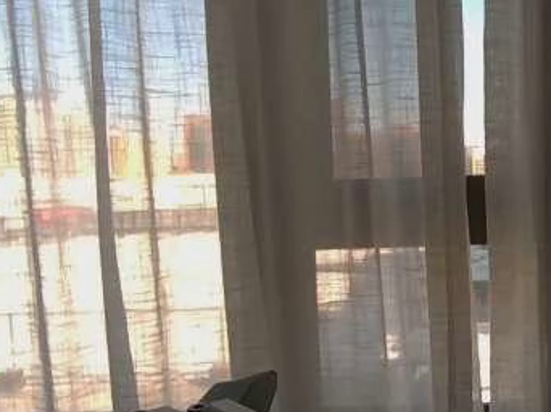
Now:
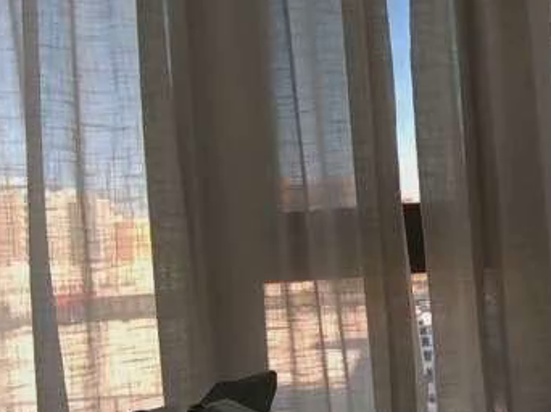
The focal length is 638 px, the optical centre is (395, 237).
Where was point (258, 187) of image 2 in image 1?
[325, 163]
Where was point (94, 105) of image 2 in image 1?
[158, 70]
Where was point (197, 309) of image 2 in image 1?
[264, 283]
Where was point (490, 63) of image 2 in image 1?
out of view
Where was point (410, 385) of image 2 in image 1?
[466, 355]
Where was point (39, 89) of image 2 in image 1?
[103, 55]
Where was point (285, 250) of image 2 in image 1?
[350, 221]
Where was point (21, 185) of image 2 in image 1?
[84, 149]
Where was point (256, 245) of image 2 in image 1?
[323, 221]
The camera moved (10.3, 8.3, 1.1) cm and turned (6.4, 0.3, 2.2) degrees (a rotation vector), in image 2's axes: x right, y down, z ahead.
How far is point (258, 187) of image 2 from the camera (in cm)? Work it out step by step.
Same point in image 1: (325, 163)
Lens distortion: small
With the camera's turn undone = (325, 163) rotated by (-6.4, -0.3, -2.2) degrees = (321, 237)
Shift in x = 321 − 258 = 63 px
Pixels from centre = 321 − 395 = -74 px
Depth = (focal length × move right − pixels from centre × move ahead) / shift = (638 × 10.3 − (-74) × 1.1) / 63 = (6571.4 − (-81.4)) / 63 = 6652.8 / 63 = 105.6 cm
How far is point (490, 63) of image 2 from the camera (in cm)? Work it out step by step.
Same point in image 1: out of view, so can't triangulate
Depth ≈ 108.5 cm
